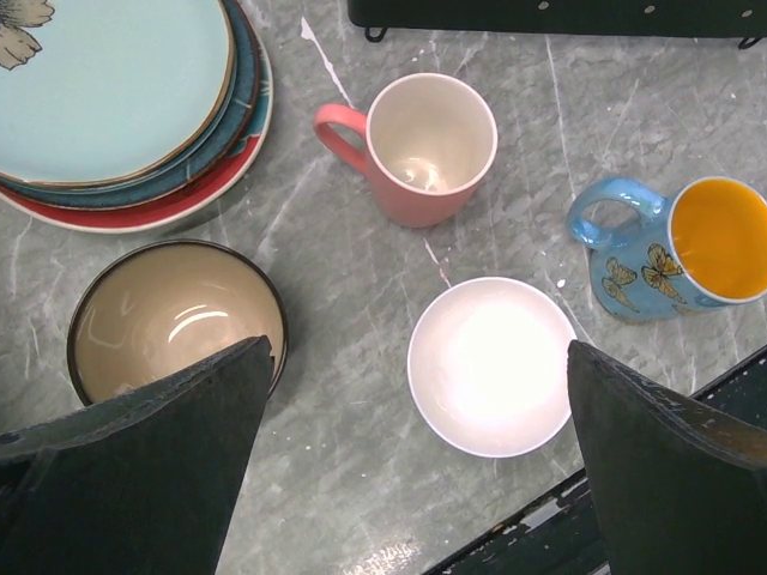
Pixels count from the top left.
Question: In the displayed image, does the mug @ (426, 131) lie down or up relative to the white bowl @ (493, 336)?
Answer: Up.

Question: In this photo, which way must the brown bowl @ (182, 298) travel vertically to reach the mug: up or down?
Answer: Up.

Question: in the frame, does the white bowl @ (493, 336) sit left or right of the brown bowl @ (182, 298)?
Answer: Right.

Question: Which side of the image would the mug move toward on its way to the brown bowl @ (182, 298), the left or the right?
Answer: Left.

